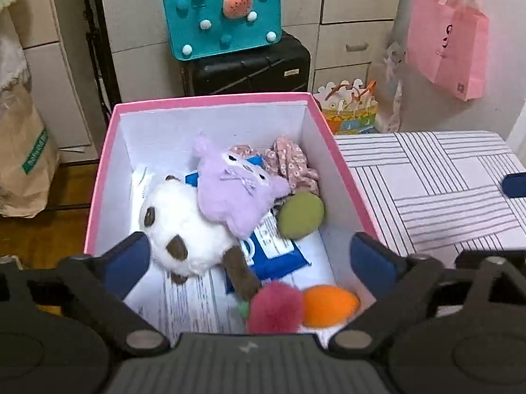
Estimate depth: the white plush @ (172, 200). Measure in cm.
28.0
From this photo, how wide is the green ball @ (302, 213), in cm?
4.2
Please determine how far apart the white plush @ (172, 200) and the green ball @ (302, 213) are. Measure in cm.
12.7
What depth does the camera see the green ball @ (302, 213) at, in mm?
334
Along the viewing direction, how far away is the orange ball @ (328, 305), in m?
0.270
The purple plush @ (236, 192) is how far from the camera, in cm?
28.0
